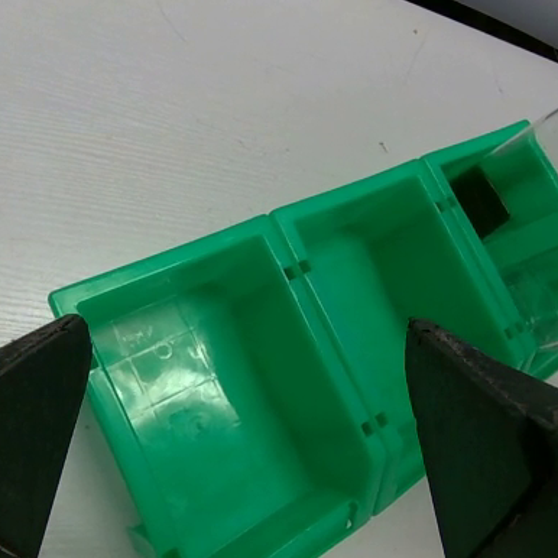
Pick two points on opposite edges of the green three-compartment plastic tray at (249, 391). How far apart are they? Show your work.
Actual size ~ 17.6 cm
Edge pixels: (294, 204), (400, 494)
Size in the image = sqrt((400 - 294)**2 + (494 - 204)**2) = 309 px
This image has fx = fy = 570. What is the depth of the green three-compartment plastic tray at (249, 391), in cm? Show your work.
Distance = focal length * actual size / size in the image = 570 * 17.6 / 309 = 32.5 cm
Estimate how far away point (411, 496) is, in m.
0.37
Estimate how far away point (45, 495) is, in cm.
12.0
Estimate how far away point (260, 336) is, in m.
0.34
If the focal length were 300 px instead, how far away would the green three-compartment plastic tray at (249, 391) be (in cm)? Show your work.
Distance = focal length * actual size / size in the image = 300 * 17.6 / 309 = 17.1 cm
